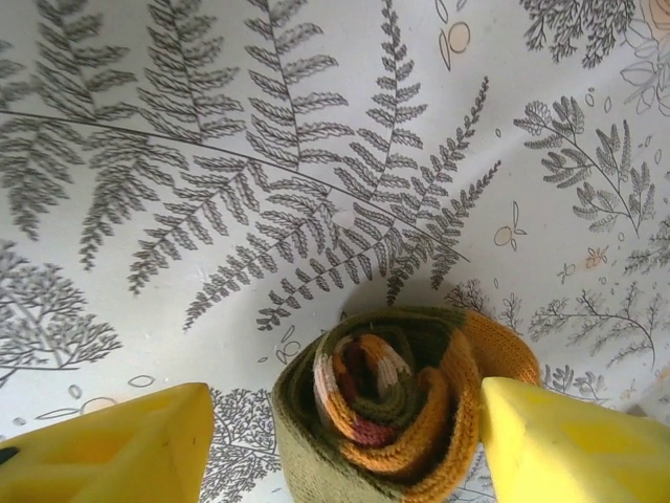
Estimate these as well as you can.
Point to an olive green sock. 403,419
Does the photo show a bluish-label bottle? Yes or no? No
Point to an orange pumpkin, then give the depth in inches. I can't tell, because I don't see any orange pumpkin.
